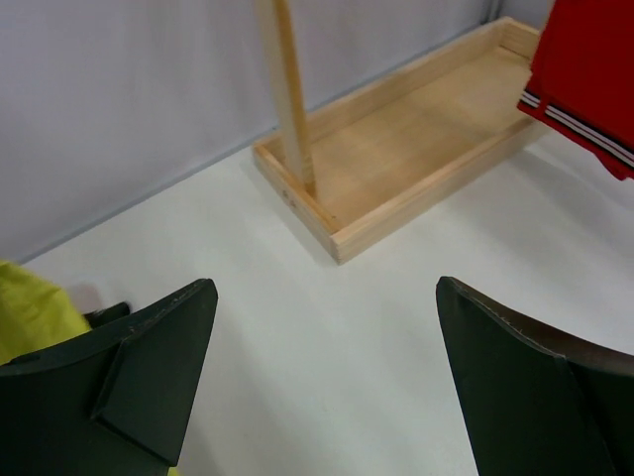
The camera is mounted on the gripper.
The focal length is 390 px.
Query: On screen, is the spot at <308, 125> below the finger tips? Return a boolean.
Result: false
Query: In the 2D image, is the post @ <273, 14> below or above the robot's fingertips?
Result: above
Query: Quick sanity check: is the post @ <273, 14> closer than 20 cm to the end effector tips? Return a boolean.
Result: false
